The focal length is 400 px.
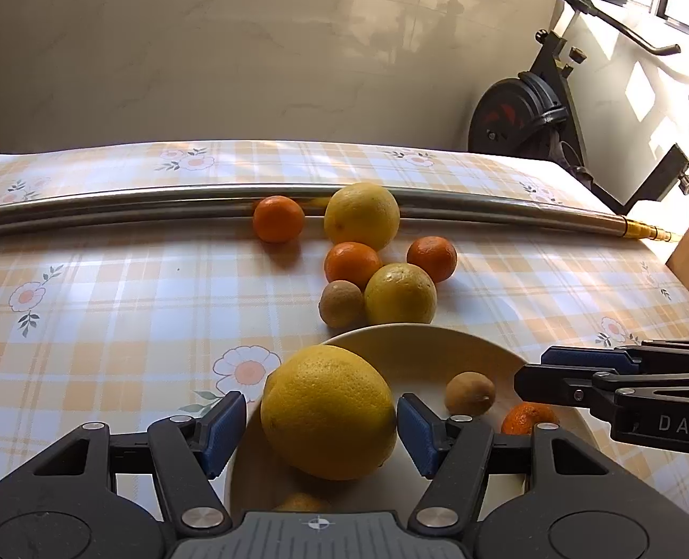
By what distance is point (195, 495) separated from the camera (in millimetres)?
61

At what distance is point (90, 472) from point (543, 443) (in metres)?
0.10

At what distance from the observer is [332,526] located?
0.181 ft

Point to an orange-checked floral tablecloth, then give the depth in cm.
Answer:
(88, 319), 22.0 cm

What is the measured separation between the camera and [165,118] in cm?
125.9

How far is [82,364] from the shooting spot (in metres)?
0.20

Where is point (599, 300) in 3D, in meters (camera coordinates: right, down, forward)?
(0.252, 0.017, 0.333)

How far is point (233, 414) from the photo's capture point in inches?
4.58

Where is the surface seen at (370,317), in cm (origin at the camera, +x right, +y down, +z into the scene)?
(1.6, 2.3, 24.2)

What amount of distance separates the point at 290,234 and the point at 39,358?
200 millimetres

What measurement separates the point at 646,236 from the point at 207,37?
1344mm

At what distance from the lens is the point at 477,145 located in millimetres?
1405

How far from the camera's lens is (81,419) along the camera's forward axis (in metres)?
0.17

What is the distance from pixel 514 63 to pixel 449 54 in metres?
0.31

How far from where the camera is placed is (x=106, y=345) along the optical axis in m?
0.21

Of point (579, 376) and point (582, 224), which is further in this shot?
point (582, 224)

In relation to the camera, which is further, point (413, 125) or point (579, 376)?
point (413, 125)
